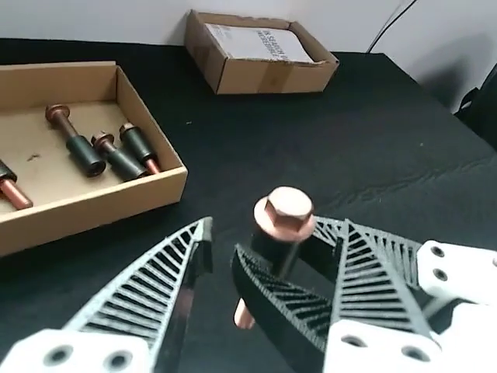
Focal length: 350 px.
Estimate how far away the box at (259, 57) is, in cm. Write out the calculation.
True span ~ 24.3 cm
Opposite edges: (188, 50), (338, 65)
Span in the image = sqrt((338 - 188)**2 + (65 - 50)**2) = 151 px
Distance from the camera = focal length * true span / span in the image = 350 * 24.3 / 151 = 56.3 cm
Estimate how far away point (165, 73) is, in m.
0.498
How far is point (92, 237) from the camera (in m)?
0.310
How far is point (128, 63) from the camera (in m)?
0.485
